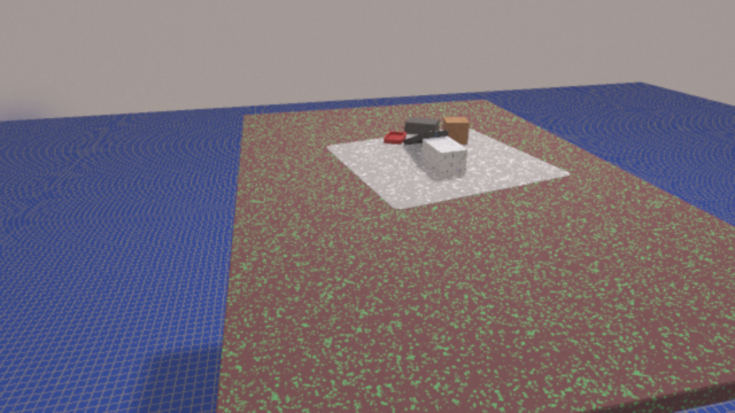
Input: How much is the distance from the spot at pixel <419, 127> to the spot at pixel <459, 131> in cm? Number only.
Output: 13.1
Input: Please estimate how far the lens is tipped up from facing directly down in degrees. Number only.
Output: 65
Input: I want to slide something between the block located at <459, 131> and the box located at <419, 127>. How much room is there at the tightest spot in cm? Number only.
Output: 2.6
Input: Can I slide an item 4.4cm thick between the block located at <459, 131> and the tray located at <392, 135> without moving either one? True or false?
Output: True
